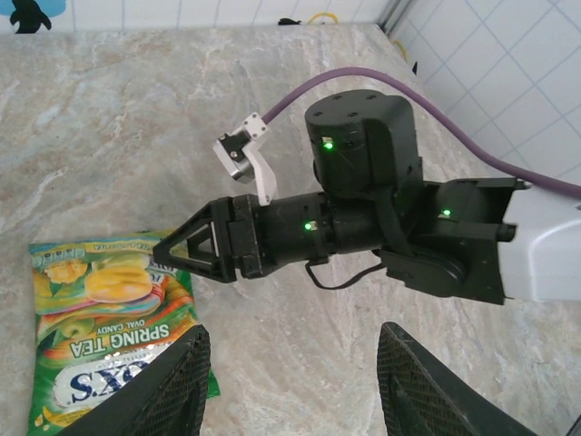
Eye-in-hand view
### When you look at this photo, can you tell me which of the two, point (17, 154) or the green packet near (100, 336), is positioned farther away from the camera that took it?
point (17, 154)

